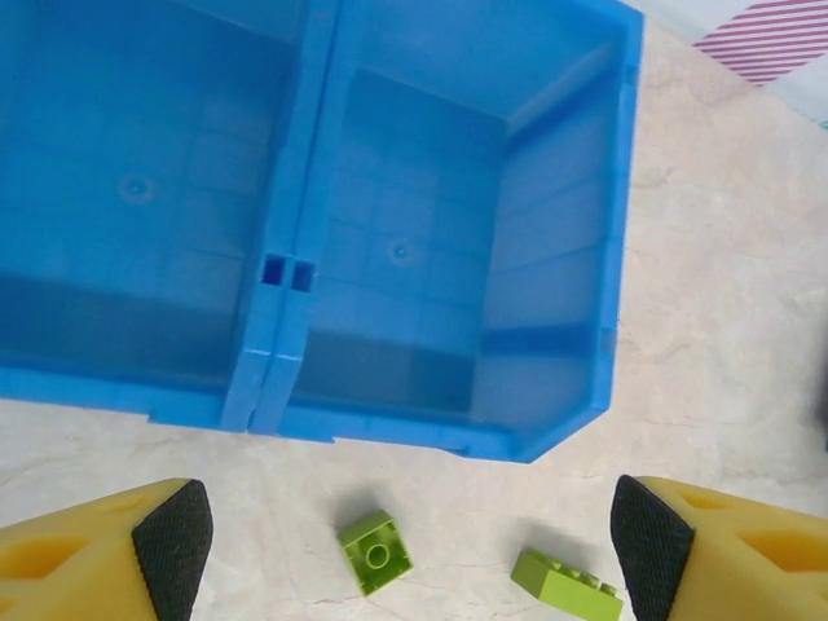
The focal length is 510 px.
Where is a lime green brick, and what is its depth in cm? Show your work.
Position in the image: (371, 544)
Edge pixels: (361, 519), (389, 581)
Span in the image = sqrt((389 - 361)^2 + (581 - 519)^2) = 68 px
Physical span: about 3.7 cm
Distance = focal length * physical span / span in the image = 510 * 3.7 / 68 = 27.8 cm
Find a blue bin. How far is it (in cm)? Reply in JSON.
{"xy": [324, 220], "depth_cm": 19.2}
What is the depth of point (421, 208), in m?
0.326
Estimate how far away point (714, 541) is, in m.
0.065
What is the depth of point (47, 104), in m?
0.259
